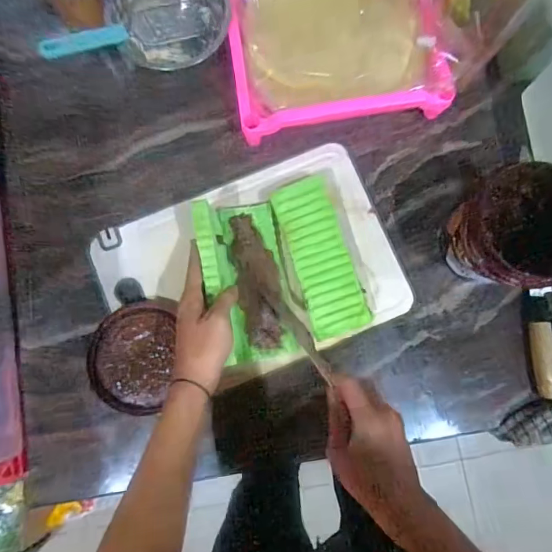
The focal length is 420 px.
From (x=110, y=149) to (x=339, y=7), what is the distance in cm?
35.5

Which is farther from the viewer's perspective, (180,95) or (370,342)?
(180,95)

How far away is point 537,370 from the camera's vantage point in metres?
0.521

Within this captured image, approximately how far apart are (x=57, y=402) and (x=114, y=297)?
0.172 meters

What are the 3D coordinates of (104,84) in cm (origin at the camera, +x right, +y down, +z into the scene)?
(-22.3, -24.9, 55.1)

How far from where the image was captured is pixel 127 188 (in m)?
0.571

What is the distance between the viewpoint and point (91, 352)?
51.0 centimetres

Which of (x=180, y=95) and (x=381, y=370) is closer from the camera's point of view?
(x=381, y=370)

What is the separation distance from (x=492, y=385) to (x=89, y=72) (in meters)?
0.646

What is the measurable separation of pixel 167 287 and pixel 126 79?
0.922 ft

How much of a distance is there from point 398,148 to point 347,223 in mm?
124

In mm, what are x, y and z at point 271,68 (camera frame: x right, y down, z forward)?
(-6, -263, 537)

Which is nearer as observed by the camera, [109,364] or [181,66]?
[109,364]

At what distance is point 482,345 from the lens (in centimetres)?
53.2

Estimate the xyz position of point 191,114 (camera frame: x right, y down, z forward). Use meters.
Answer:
(-0.117, -0.222, 0.582)

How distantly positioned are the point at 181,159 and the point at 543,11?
0.452m

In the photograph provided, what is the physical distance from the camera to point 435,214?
1.810 feet

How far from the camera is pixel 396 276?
53.7 centimetres

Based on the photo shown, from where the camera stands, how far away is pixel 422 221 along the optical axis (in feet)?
1.803

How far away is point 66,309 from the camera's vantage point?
1.796 feet

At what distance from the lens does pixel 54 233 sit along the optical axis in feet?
1.773
